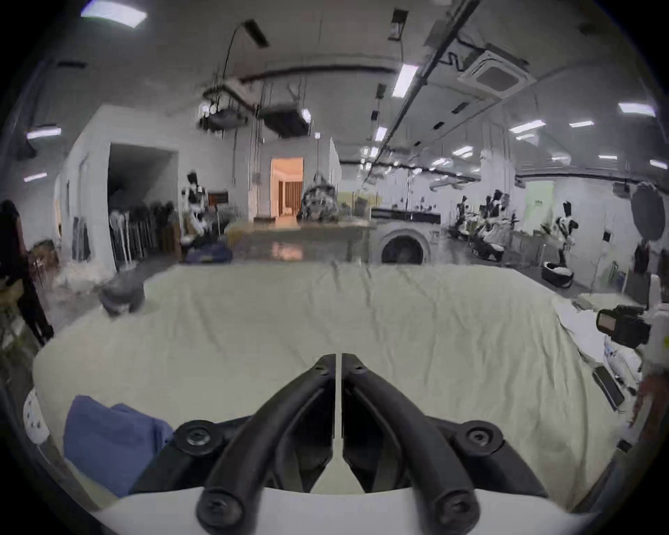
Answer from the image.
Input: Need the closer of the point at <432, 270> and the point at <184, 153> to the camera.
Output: The point at <432, 270>.
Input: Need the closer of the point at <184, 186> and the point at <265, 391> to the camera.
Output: The point at <265, 391>.
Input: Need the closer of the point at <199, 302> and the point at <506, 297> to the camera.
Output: The point at <199, 302>.
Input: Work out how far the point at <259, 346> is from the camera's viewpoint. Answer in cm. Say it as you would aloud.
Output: Thirty-six centimetres.
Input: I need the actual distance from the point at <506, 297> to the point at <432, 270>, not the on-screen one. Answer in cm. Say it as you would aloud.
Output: Thirty-six centimetres.
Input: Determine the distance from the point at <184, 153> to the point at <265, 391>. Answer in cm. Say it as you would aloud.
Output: Five hundred seventy-four centimetres.
